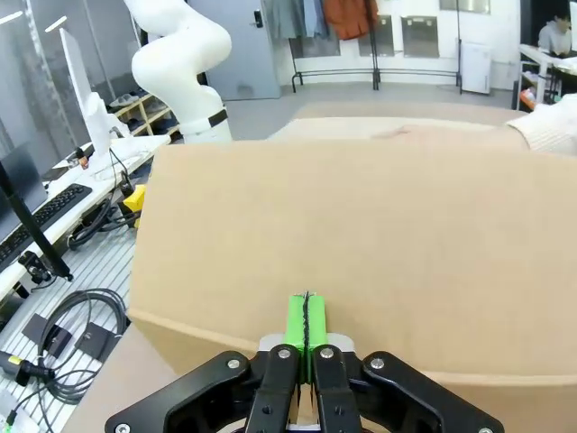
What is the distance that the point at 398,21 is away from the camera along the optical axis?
299.0 cm

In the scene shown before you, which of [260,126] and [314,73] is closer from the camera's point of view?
[260,126]

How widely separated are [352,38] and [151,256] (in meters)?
3.716

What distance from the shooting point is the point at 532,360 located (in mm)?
110

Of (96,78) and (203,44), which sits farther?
(96,78)

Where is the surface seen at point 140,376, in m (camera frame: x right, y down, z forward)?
(-0.147, 0.150, 0.274)

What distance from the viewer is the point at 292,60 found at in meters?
3.653

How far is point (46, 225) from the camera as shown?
0.714 metres

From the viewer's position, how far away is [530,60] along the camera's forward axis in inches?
86.59

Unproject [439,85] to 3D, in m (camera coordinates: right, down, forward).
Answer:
(1.751, -1.624, 3.299)

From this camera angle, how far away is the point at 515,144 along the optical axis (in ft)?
0.896

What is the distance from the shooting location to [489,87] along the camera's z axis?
9.505 ft

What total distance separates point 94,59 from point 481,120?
3486mm

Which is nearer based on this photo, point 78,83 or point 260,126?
point 78,83

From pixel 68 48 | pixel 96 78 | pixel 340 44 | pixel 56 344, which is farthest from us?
pixel 340 44

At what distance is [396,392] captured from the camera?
0.276 feet

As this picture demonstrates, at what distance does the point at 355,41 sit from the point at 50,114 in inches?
130.74

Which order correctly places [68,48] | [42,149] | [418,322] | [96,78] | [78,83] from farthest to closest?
1. [96,78]
2. [42,149]
3. [78,83]
4. [68,48]
5. [418,322]

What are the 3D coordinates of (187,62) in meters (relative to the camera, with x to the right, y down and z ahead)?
(-0.198, -0.316, 0.564)

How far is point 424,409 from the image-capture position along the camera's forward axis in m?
0.075

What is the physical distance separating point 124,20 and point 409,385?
158.37 inches

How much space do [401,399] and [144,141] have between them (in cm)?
113.1

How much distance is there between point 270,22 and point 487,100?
2470 mm
